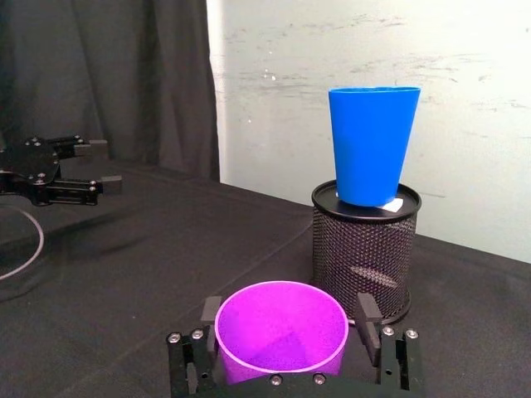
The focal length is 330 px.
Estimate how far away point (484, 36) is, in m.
0.547
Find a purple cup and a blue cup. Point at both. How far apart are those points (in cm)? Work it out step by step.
Purple cup: at (279, 327), depth ≈ 16.9 cm
Blue cup: at (373, 118), depth ≈ 20.9 cm
Offset in the image plane ≈ 13.4 cm
Depth offset = 20.9 - 16.9 = 4.0 cm
Total distance = sqrt(offset in the image plane^2 + depth offset^2) = sqrt(13.4^2 + 4.0^2) = 14.0 cm
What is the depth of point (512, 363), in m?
0.224
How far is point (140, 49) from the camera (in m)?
0.792
